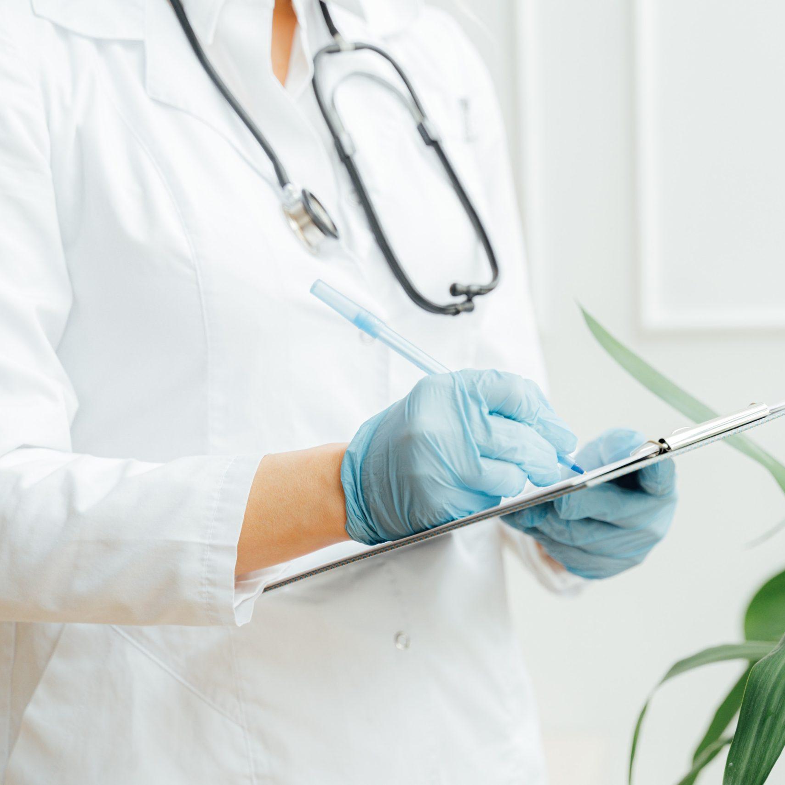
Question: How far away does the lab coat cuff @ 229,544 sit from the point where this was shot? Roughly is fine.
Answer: 55 cm

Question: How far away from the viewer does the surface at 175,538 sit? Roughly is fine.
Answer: 55 cm

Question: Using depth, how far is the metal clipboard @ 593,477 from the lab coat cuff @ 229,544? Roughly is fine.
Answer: 17 cm

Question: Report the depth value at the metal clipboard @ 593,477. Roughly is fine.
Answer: 50 cm

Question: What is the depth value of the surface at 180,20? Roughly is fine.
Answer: 66 cm

